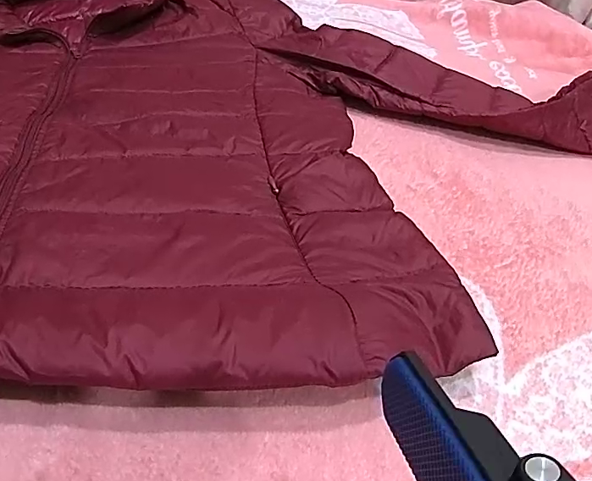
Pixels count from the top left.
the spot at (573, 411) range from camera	25 cm.
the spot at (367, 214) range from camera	33 cm.
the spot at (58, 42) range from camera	51 cm.
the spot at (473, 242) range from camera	35 cm.
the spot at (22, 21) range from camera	52 cm.
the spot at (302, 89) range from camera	48 cm.
